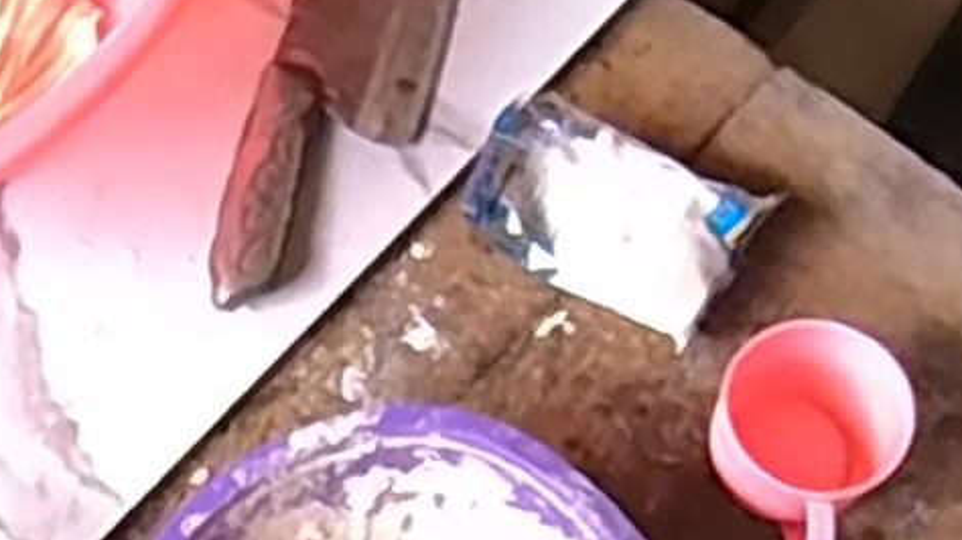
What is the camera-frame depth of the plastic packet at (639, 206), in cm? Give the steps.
Edge pixels: (477, 158), (732, 279)
Real span across the line of sight ~ 13.0 cm
Apparent span = sqrt((732 - 477)**2 + (279 - 158)**2) = 282 px
Focal length ~ 1510 px
Depth = focal length * real span / apparent span = 1510 * 13.0 / 282 = 69.6 cm
